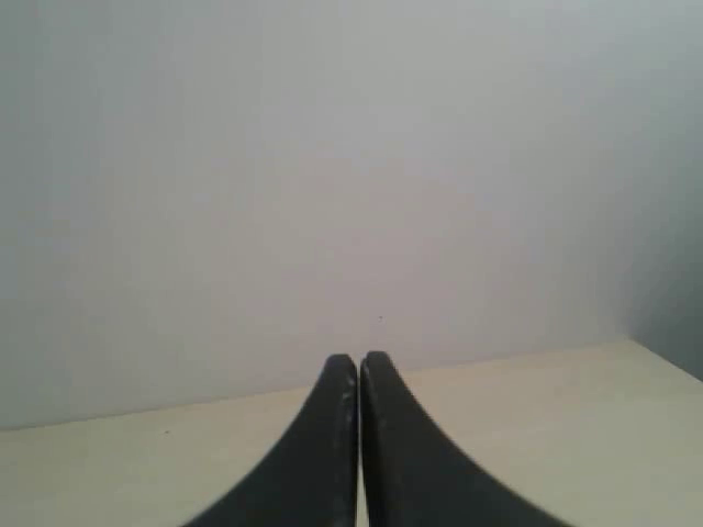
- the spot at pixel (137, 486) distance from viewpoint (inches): 20.9
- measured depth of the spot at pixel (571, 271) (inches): 27.7
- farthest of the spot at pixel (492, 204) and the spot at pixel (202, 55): spot at pixel (492, 204)
